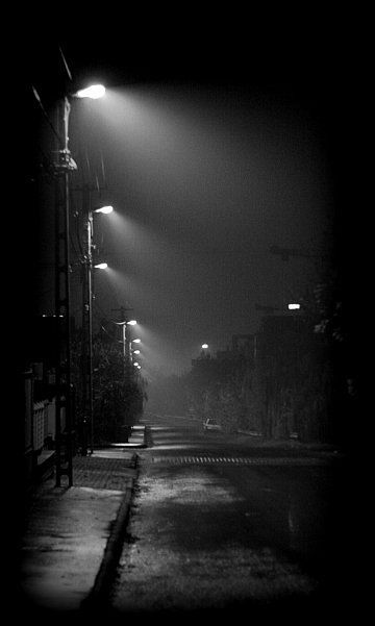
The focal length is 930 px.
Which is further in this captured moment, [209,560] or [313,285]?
[313,285]

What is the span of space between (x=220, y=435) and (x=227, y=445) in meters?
25.4

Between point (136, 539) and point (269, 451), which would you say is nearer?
point (136, 539)

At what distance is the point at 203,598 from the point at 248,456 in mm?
26233

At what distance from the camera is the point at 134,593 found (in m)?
9.77

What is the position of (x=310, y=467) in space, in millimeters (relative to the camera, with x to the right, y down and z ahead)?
(3871, 4834, 29141)

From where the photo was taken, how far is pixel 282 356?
66375 mm

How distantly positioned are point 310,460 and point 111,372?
575 inches

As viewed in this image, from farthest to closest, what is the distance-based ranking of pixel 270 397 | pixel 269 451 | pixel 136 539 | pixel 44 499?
pixel 270 397
pixel 269 451
pixel 44 499
pixel 136 539

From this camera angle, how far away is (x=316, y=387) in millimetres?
51312

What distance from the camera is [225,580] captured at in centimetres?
1034

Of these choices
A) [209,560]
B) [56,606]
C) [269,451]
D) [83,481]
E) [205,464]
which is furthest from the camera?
[269,451]

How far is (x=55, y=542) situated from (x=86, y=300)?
2037 cm

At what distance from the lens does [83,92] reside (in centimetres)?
1670

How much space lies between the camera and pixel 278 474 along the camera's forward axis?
2620 centimetres

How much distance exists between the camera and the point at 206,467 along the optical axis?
29.5 metres

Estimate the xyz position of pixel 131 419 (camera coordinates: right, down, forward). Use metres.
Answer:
(-4.67, 8.91, 77.94)

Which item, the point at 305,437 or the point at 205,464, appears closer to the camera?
the point at 205,464

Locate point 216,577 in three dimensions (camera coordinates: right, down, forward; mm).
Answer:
(325, 3005, 10555)

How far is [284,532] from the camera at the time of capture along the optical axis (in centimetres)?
1432

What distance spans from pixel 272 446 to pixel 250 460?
13342 millimetres

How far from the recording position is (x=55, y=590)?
930 centimetres

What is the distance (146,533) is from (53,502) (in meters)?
3.84
